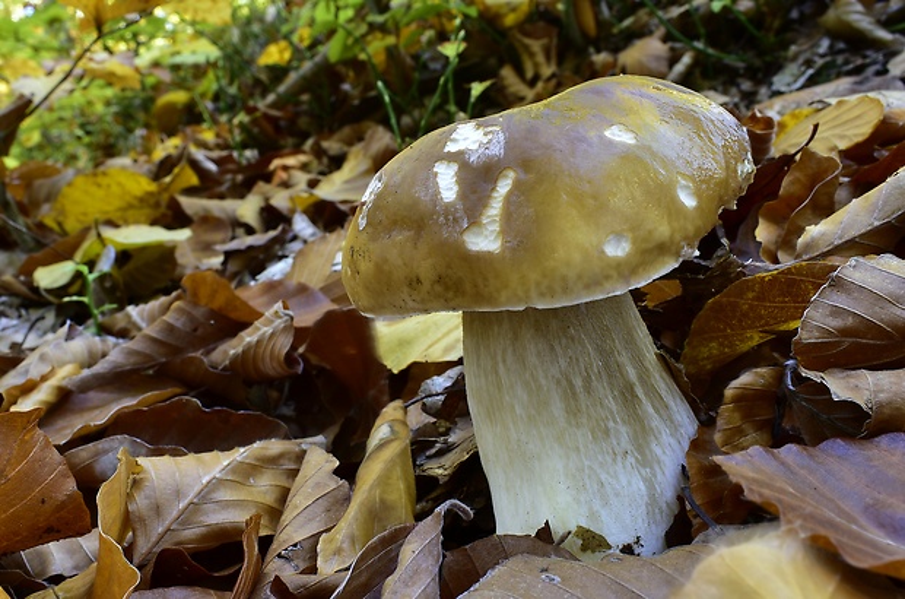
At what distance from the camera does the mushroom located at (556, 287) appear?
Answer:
23.8 cm
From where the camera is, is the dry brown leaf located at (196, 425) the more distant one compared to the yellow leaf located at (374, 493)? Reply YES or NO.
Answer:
YES
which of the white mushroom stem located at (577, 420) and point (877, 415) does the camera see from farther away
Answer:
the white mushroom stem located at (577, 420)
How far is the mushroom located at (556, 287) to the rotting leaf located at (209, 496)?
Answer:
14.0 cm
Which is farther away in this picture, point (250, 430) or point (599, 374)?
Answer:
point (250, 430)
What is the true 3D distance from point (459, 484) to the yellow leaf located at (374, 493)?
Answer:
3.9 cm
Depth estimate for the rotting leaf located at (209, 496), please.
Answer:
31.1 cm
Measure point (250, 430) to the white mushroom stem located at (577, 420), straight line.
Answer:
13.3 cm
